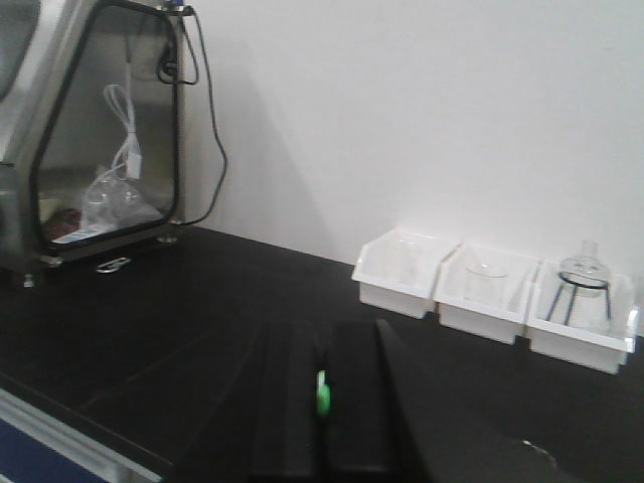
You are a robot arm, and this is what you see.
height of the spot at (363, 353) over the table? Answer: about 35 centimeters
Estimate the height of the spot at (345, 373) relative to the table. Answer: about 35 centimeters
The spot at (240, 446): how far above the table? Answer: about 35 centimeters
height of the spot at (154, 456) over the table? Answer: about 0 centimeters
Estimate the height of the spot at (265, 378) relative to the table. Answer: about 35 centimeters
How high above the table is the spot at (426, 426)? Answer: about 35 centimeters
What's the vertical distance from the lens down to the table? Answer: about 40 centimeters
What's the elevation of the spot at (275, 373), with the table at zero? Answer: about 35 centimeters
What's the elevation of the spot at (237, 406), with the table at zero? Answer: about 35 centimeters
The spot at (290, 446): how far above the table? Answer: about 35 centimeters
